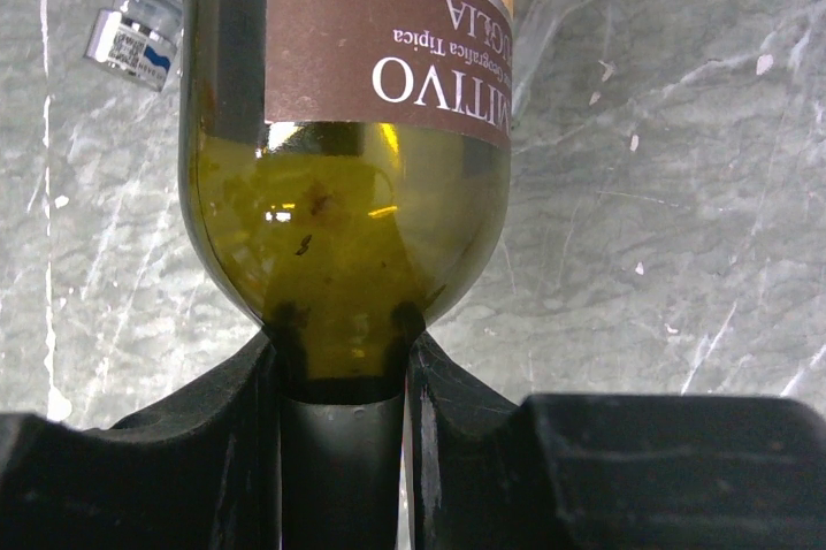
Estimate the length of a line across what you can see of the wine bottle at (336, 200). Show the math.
Actual size ≈ 6.7 cm
Edge pixels: (182, 200), (506, 200)
Size in pixels = 506 - 182 = 324 px
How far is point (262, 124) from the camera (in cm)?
8.3
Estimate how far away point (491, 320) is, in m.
0.272
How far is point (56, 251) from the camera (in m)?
0.298
